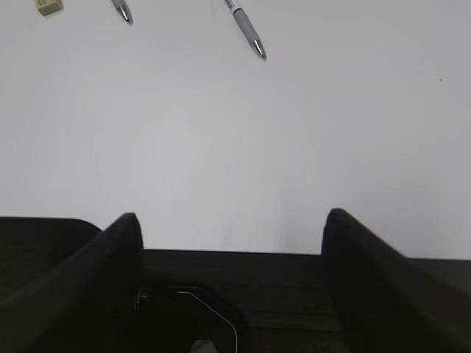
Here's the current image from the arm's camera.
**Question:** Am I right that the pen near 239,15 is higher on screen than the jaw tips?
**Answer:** Yes.

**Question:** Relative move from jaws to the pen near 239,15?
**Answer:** The fingertips need to go 12 mm to the right, 58 mm up and 278 mm forward.

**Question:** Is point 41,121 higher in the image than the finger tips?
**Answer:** Yes.

